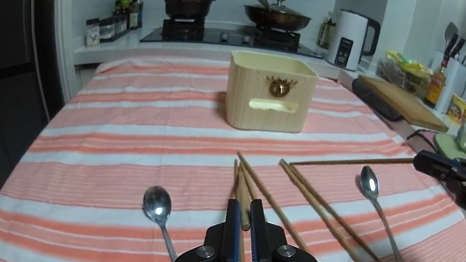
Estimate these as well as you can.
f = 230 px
If a marble started at the white kettle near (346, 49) and rolled straight toward the right edge of the photo, would it cross the photo's centre line? No.
If this image were projected onto a see-through screen, is the white kettle on the left or right for viewers behind the screen? Left.
